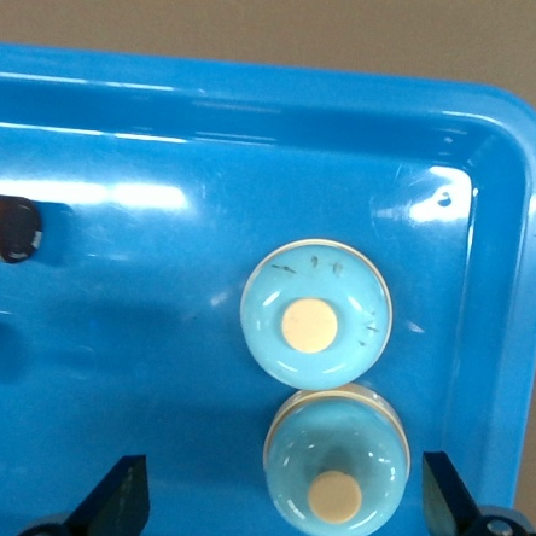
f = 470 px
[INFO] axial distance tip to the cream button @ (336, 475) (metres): 0.011
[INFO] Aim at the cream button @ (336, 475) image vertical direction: down
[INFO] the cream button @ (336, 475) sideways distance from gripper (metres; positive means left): -0.019
